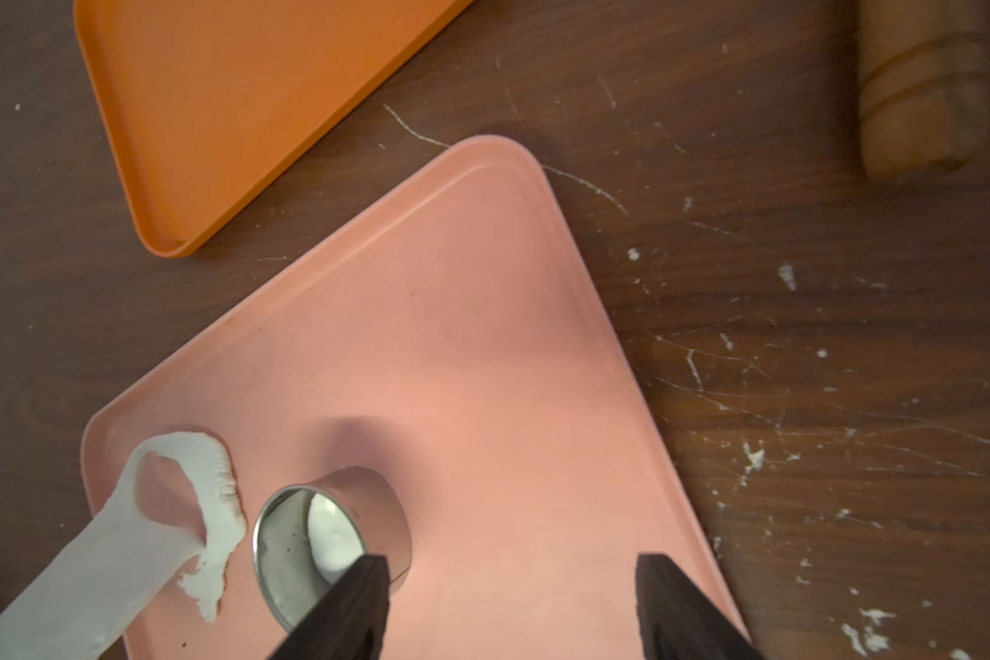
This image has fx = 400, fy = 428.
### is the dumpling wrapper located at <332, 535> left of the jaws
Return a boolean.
True

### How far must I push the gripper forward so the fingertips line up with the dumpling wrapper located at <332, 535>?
3.4 inches.

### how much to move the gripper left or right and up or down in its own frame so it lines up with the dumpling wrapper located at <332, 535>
3.3 inches to the left, 3.6 inches down.

